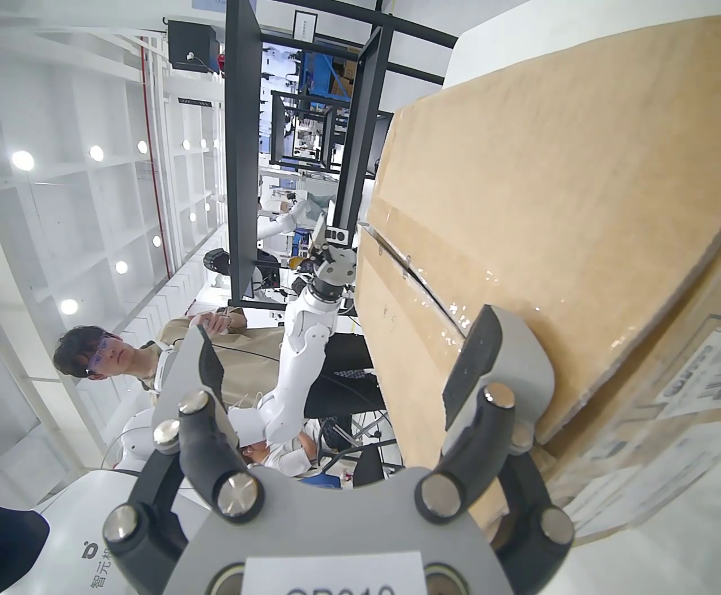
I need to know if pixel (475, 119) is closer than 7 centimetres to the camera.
no

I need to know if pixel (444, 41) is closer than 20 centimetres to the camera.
no

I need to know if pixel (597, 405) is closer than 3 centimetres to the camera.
no

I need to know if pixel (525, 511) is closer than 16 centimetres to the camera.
yes

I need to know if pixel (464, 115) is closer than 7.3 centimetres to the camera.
no

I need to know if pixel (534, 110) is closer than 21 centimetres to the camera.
yes

